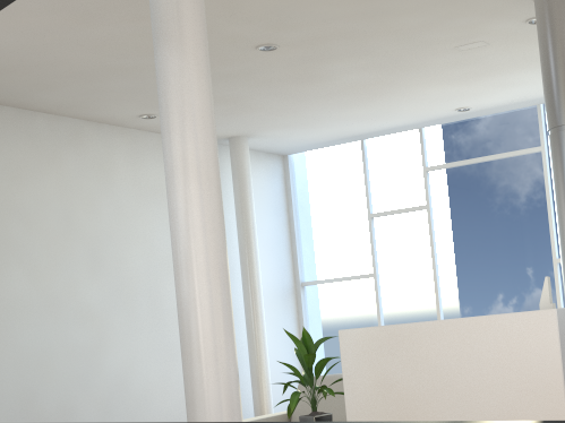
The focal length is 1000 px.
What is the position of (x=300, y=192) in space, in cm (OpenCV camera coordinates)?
(16, -16, 873)

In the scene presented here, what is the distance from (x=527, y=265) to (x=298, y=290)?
81.6 inches

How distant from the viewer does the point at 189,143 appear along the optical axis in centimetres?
274

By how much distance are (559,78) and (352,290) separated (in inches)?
183

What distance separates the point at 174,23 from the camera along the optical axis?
109 inches

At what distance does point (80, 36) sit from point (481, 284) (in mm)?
3869

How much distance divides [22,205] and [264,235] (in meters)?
2.49

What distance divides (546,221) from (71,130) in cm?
346

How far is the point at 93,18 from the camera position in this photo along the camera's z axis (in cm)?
490

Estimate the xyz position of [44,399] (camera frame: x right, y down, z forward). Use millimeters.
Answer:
(-1447, 1157, 6259)

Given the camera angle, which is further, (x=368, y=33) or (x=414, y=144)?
(x=414, y=144)

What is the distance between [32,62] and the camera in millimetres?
5531

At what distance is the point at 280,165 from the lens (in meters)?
8.73

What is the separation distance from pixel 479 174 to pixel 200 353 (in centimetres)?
544

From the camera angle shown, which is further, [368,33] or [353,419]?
[368,33]

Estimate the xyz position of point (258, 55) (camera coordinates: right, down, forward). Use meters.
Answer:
(-0.12, -0.86, 5.69)

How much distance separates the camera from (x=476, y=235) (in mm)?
7766

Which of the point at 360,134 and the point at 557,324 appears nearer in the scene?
the point at 557,324

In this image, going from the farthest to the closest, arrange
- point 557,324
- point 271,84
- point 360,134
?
point 360,134
point 271,84
point 557,324

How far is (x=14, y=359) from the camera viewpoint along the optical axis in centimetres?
613

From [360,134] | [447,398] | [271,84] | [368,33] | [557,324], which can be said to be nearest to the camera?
[557,324]

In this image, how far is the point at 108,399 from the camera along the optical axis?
668cm

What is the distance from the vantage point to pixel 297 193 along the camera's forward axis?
28.7 feet
